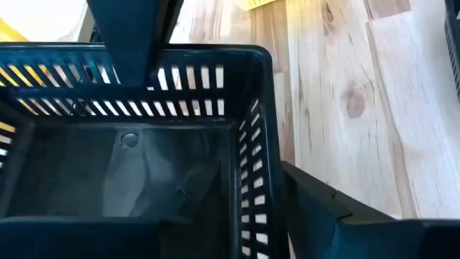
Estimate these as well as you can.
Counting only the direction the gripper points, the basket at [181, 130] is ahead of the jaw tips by three inches.
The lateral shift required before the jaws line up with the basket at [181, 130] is two inches to the left.
